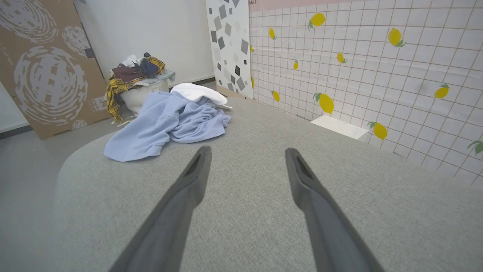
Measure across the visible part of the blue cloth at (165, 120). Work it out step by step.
Physical span ~ 22.8 cm
Opposite edges: (111, 138), (214, 105)
Apparent span = sqrt((214 - 111)**2 + (138 - 105)**2) = 108 px
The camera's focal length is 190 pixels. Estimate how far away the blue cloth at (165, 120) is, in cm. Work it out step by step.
Distance from the camera = focal length * physical span / apparent span = 190 * 22.8 / 108 = 40.1 cm
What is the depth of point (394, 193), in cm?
24.1
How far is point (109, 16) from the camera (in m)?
1.390
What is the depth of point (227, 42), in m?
1.361
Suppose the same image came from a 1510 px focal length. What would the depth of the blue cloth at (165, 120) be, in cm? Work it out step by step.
Distance from the camera = focal length * physical span / apparent span = 1510 * 22.8 / 108 = 318.8 cm
